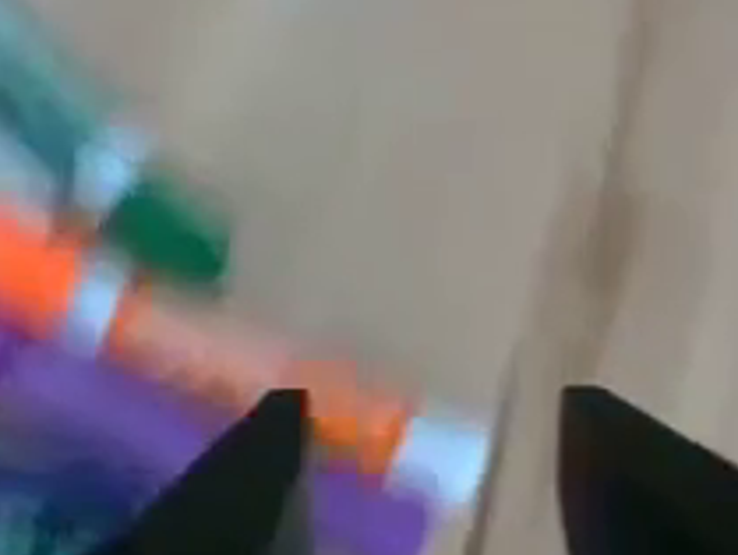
estimated depth of the surface at column 662, row 542 ... 8.1 cm
the surface at column 616, row 330 z-depth ... 27.5 cm
distance from camera to the surface at column 347, row 397 ... 23.9 cm
